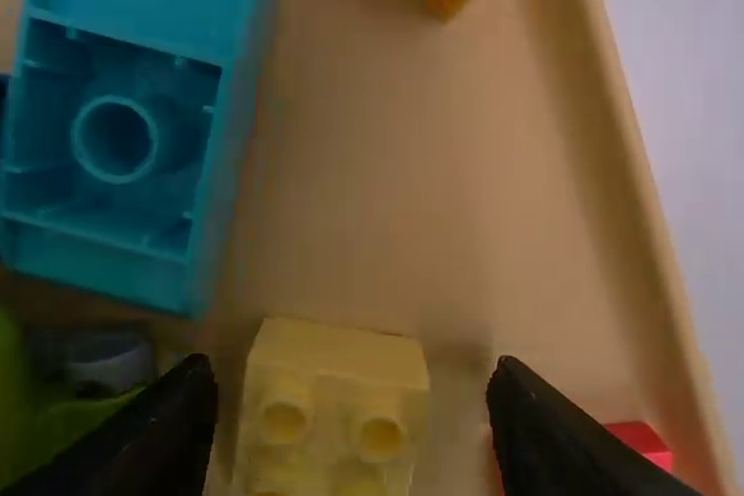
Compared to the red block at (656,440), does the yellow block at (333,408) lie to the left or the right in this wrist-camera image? left
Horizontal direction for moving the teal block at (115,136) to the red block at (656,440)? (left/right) right
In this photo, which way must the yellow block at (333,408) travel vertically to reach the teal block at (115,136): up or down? up
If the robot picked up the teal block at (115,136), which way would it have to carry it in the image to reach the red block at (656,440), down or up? down
